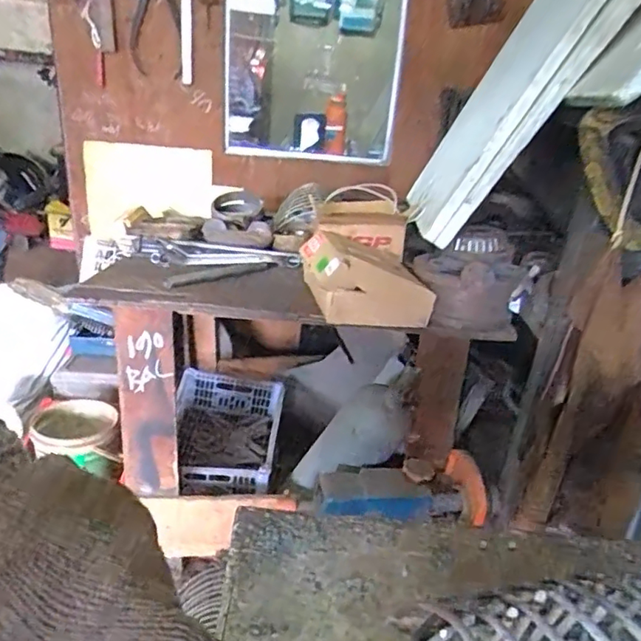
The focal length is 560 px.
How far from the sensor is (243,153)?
2137mm

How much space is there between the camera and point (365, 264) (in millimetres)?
1074

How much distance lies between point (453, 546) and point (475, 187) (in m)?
0.813

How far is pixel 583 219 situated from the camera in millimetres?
1040

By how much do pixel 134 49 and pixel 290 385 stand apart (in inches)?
49.56

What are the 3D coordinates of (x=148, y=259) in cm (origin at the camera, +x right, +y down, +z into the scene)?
(-44.3, -15.7, 145.3)

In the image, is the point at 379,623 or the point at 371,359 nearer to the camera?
the point at 379,623

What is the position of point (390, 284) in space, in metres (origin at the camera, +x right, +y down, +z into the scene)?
(0.130, -0.067, 1.053)

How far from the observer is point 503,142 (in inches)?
41.66

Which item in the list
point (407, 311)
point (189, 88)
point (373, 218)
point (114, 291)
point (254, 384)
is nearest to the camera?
point (407, 311)

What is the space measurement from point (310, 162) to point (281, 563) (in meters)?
1.895

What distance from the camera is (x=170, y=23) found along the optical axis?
185.5 cm

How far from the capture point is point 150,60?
1926 millimetres

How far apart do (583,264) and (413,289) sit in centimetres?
30.8

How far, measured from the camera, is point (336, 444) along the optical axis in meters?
1.269

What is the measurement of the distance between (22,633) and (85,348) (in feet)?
5.411

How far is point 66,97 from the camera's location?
6.686 feet

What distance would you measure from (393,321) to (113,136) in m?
1.497

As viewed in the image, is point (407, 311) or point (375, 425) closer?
point (407, 311)

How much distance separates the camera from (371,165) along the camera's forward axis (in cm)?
203.7

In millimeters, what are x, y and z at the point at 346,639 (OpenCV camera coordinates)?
(17, 207, 366)

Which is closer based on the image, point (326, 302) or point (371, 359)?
point (326, 302)

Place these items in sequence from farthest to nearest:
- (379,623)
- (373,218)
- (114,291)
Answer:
(373,218)
(114,291)
(379,623)
